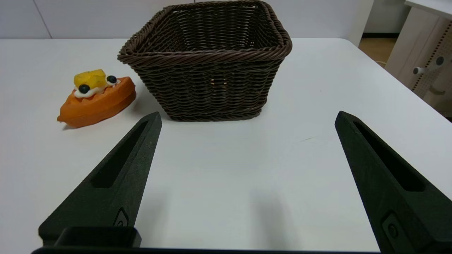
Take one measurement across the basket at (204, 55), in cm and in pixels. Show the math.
Physical size ≈ 16.7 cm
Edge pixels: (128, 64), (284, 58)
Size in pixels = √((284 − 128)² + (64 − 58)²) = 156 px
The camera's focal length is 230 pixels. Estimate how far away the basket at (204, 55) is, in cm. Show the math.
Distance = focal length × physical size / size in pixels = 230 × 16.7 / 156 = 24.6 cm
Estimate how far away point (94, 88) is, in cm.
30.3
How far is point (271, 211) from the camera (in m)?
0.213
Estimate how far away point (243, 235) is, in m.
0.194
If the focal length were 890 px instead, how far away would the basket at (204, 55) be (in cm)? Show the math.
Distance = focal length × physical size / size in pixels = 890 × 16.7 / 156 = 95.3 cm
